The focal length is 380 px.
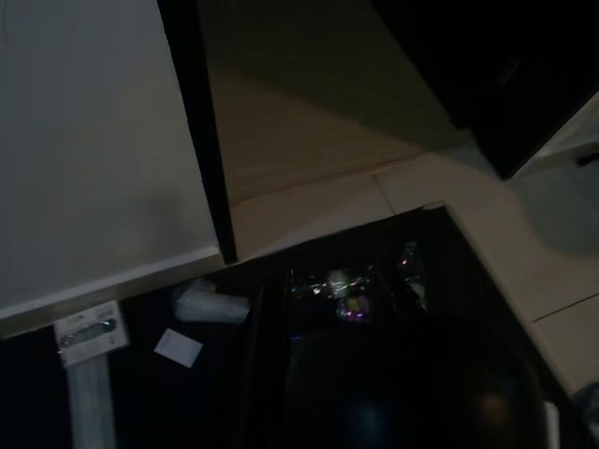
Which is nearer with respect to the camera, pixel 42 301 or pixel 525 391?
pixel 525 391

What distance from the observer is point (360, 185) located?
101.1 centimetres

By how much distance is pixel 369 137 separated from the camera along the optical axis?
1098 mm

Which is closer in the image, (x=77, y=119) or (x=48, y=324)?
(x=77, y=119)

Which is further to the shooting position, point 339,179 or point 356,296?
point 339,179

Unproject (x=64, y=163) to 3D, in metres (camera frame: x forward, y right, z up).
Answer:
(0.457, -0.282, 0.075)

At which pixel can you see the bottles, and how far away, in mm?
[345,280], 823 mm

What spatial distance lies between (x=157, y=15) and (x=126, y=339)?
0.634 meters

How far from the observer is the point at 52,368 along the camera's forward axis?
740mm

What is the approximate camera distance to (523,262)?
0.934 metres

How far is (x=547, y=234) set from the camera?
0.980 metres

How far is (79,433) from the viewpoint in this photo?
2.274ft

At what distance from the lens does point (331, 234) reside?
0.928m

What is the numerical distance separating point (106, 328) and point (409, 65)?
1167mm

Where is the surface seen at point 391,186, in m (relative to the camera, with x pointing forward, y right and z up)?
(1.017, 0.243, 0.103)

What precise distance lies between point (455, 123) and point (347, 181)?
1.361 ft

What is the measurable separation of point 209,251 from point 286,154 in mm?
382

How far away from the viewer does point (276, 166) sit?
40.19 inches
